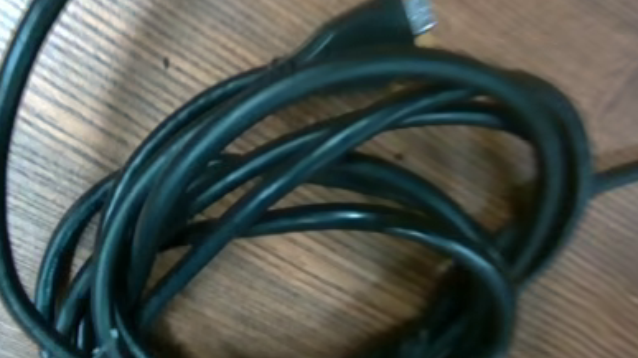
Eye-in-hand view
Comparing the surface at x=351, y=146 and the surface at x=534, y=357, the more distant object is the surface at x=534, y=357.
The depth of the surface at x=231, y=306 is 15.1 cm.
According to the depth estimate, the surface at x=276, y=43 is 14.1 cm from the camera.
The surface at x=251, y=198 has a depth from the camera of 12.1 cm.
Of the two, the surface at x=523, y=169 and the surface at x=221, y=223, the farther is the surface at x=523, y=169.
